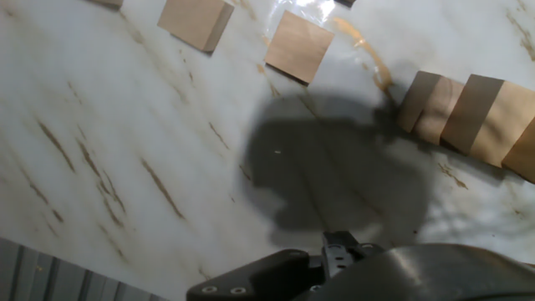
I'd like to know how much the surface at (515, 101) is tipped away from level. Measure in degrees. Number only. 2
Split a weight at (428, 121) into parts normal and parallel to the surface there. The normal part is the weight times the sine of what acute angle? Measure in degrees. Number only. 88
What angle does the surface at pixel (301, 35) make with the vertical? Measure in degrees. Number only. 85
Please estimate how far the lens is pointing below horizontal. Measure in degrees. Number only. 74
